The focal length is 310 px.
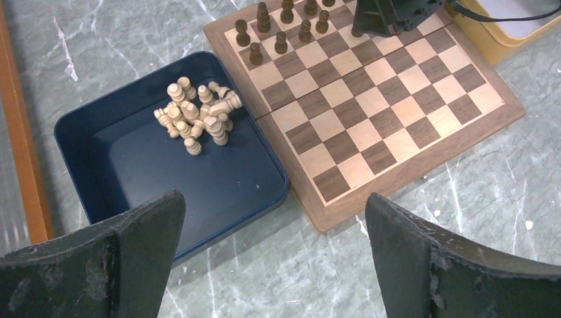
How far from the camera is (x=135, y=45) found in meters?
0.41

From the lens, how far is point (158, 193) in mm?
355

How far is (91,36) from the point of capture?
411 millimetres

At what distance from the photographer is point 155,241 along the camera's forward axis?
0.12 meters

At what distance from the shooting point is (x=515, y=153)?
1.222 feet

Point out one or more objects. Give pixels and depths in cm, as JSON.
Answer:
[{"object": "dark blue tray", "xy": [111, 165], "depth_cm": 36.3}]

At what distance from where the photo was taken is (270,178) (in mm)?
357

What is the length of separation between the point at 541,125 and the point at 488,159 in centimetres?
9.0

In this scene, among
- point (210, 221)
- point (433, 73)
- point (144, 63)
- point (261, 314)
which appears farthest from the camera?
point (144, 63)

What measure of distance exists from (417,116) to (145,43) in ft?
1.16

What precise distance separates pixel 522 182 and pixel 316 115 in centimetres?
25.9

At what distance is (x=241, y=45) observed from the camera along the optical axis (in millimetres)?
379

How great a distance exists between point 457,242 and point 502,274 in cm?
3.4

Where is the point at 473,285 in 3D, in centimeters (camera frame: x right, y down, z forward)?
(3.9, 2.6, 6.2)

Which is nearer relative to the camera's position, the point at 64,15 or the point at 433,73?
the point at 433,73

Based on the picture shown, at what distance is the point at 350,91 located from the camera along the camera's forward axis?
1.196 ft

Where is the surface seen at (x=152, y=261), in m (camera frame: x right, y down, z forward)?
(-0.047, 0.038, 0.115)

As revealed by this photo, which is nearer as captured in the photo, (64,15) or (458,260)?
(458,260)
